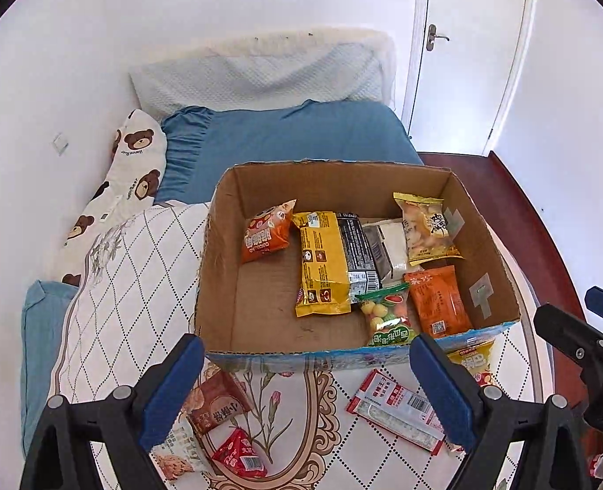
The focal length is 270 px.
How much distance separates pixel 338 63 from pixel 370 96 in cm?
29.1

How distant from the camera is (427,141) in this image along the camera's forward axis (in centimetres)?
180.2

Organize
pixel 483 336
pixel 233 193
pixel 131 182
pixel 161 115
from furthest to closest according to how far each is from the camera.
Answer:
pixel 161 115
pixel 131 182
pixel 233 193
pixel 483 336

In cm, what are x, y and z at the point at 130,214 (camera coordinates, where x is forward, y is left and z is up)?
(95.8, 70.9, 13.5)

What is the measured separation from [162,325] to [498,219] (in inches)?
75.01

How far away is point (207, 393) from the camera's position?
0.940 ft

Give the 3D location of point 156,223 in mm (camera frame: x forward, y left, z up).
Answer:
(437, 262, 41)

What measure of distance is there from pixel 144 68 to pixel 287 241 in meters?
1.60

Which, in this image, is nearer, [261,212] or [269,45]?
[261,212]

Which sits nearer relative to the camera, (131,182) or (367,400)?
(367,400)

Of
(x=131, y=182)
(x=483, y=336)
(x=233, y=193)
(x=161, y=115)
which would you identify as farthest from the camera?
(x=161, y=115)

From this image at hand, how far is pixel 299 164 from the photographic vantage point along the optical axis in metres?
0.35

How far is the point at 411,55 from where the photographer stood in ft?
4.12

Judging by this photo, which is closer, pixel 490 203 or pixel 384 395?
pixel 384 395

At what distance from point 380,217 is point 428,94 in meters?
1.61

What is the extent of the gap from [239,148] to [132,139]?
1.876ft

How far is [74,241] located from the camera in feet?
2.60

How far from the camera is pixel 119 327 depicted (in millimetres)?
338

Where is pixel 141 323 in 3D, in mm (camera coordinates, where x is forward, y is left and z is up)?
(341, 241, -114)

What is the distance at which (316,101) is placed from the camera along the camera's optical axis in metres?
1.42

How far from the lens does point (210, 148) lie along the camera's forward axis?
121.8 centimetres

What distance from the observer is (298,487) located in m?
0.23

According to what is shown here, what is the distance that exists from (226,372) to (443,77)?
194.9 cm
